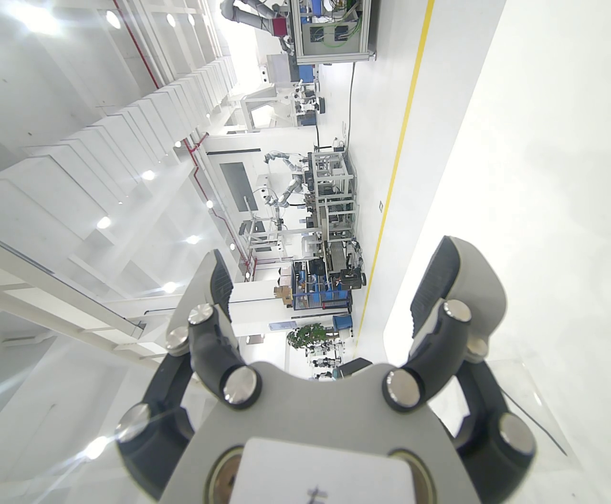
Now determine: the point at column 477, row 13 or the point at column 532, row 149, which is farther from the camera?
the point at column 477, row 13
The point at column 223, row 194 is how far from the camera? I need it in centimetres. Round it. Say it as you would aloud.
six hundred seventy-one centimetres
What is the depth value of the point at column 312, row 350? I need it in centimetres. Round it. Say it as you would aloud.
six hundred thirty-one centimetres
